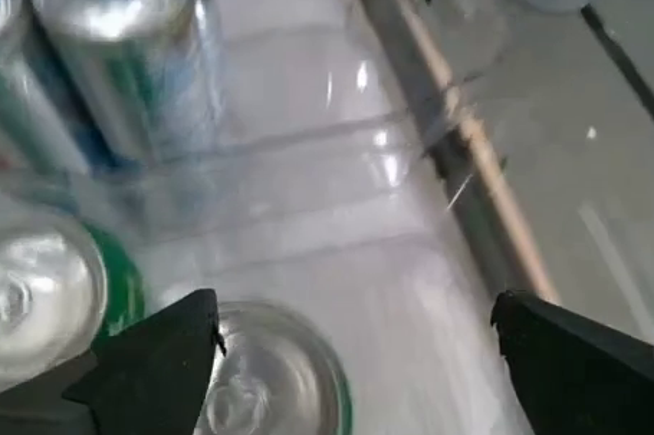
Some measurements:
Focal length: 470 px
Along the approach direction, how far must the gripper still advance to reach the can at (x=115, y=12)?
79 millimetres

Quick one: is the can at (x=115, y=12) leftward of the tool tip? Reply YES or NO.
YES

